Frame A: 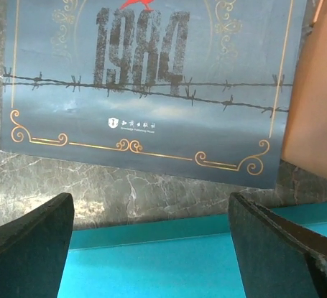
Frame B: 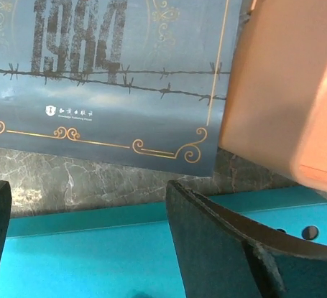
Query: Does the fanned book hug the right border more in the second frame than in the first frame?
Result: No
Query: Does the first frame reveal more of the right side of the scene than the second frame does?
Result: No
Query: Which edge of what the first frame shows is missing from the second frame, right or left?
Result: Left
